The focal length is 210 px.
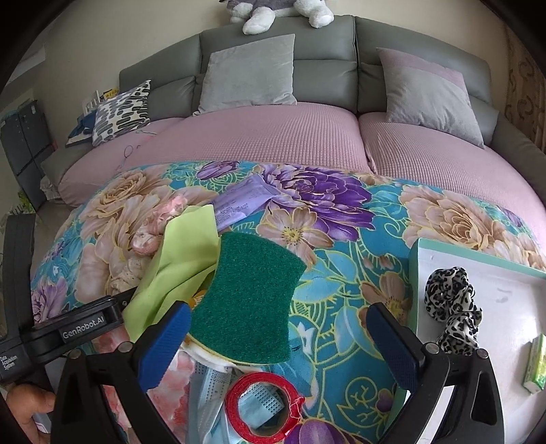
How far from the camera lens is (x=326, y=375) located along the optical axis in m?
0.134

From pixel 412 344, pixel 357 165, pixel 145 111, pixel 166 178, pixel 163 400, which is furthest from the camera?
pixel 145 111

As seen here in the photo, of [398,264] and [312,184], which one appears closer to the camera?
[398,264]

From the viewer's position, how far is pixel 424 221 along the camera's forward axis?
0.734ft

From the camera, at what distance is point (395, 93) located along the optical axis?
478 mm

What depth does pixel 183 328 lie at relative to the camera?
91 mm

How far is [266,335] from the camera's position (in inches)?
5.08

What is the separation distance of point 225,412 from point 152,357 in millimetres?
77

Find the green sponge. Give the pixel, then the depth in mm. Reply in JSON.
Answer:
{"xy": [249, 297], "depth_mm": 140}

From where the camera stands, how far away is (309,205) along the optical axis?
0.256 m

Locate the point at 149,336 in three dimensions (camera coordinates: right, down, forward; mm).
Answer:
(-54, 40, 70)

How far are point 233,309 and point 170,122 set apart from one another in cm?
103.2

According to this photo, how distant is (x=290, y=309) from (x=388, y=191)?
0.220 meters

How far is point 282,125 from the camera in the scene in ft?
1.525

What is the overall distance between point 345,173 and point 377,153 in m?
0.184

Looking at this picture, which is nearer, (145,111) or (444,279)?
(444,279)

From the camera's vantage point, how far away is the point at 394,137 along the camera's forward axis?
43.0 centimetres

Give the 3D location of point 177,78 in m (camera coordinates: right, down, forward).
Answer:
(-0.542, -0.894, 0.794)
